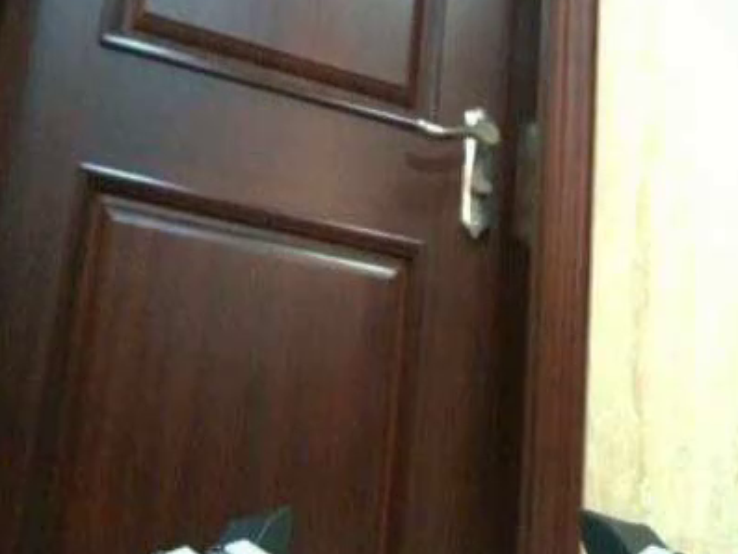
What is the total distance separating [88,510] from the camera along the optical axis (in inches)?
27.35

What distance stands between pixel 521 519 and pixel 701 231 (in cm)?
39.0

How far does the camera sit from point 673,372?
2.444ft

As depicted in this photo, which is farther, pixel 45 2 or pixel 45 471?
pixel 45 2

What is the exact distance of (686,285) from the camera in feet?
2.537

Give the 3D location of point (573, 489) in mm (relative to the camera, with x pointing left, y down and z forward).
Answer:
(-239, 185, 677)

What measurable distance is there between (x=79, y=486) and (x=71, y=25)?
0.422m

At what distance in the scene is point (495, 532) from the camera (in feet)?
2.414

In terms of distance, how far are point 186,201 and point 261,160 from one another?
10.1 centimetres

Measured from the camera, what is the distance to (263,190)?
31.36 inches

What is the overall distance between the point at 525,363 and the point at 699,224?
0.293 metres

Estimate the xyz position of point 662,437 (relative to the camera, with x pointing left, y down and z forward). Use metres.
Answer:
(-0.369, 0.151, 0.726)

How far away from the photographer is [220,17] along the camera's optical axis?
2.732 ft

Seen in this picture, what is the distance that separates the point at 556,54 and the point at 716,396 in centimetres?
39.3

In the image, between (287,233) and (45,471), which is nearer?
(45,471)

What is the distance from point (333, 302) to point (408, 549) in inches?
9.99

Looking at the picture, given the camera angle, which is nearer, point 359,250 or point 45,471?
point 45,471

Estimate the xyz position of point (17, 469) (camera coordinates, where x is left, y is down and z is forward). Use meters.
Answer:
(0.387, 0.162, 0.689)

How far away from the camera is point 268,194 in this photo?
31.37 inches

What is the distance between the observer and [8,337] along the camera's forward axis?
71.1cm

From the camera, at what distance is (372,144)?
2.747ft
